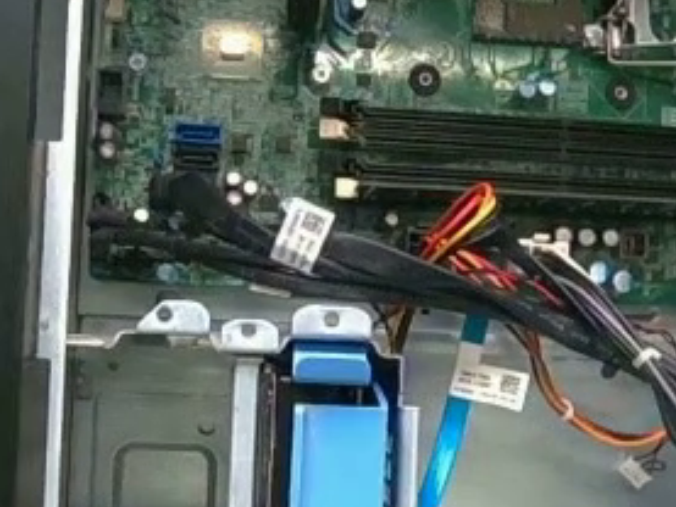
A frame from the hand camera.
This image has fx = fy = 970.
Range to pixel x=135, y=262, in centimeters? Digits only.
34.3

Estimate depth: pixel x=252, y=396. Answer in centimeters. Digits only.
21.4

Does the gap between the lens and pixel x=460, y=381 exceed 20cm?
yes

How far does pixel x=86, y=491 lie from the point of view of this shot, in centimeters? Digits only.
35.5

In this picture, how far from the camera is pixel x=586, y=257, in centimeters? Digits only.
36.1

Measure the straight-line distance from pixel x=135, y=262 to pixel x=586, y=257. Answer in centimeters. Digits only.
16.5

